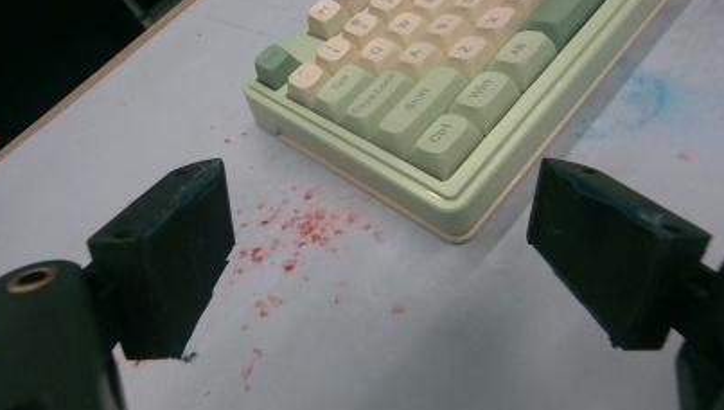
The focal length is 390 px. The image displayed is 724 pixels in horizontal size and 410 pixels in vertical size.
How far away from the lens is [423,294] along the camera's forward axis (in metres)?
0.136

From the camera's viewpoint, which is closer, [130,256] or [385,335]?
[130,256]

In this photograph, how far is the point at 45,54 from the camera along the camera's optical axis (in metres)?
1.375

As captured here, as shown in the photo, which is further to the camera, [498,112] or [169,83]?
[169,83]

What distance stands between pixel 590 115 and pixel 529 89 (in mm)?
29

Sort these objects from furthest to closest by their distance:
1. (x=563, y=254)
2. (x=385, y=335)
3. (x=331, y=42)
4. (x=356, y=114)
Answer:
(x=331, y=42)
(x=356, y=114)
(x=385, y=335)
(x=563, y=254)

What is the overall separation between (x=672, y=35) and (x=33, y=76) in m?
1.848

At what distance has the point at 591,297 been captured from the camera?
81 mm

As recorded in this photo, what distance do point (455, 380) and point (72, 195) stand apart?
0.911 ft

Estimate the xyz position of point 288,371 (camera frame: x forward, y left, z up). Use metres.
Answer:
(0.138, 0.026, -0.059)

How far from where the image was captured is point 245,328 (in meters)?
0.155

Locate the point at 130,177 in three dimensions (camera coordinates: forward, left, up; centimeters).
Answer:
(25.1, 15.0, 1.8)

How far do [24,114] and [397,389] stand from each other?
1.893 meters

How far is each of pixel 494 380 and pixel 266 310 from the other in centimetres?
8.8

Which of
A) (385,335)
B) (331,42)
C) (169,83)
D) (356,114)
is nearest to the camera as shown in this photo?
(385,335)

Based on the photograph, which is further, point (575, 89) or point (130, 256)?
point (575, 89)

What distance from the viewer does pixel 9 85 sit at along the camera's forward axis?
54.57 inches

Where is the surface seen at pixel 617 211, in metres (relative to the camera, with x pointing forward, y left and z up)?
(0.075, -0.049, -0.001)

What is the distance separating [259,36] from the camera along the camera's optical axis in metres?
0.297

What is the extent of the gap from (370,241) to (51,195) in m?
0.257

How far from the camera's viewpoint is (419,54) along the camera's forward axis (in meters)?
0.161

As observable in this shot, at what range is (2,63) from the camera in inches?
52.80

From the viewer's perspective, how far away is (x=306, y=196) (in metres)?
0.183
